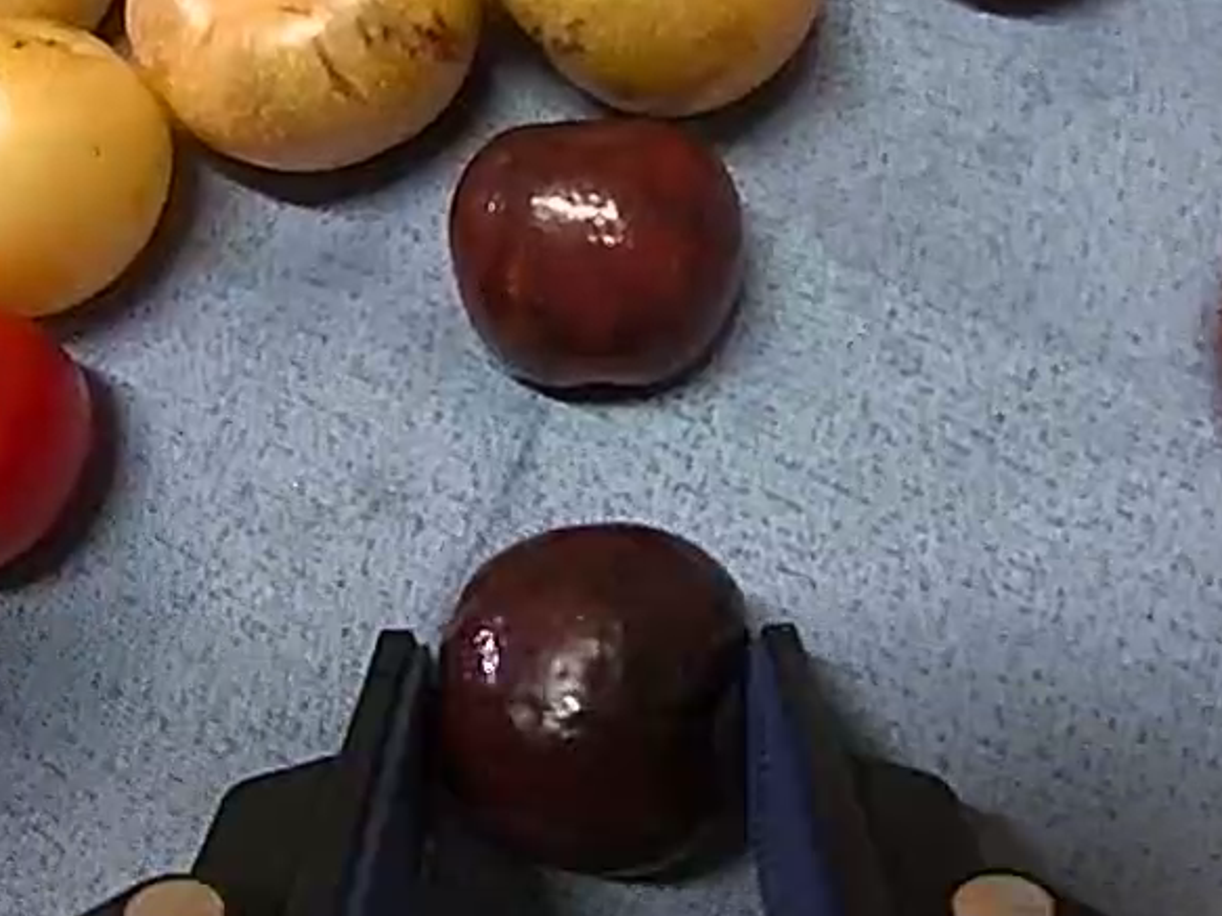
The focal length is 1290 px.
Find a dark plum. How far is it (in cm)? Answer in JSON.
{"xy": [587, 724], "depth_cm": 10.8}
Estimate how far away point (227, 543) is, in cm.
14.1
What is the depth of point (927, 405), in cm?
14.1
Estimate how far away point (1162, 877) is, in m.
0.114
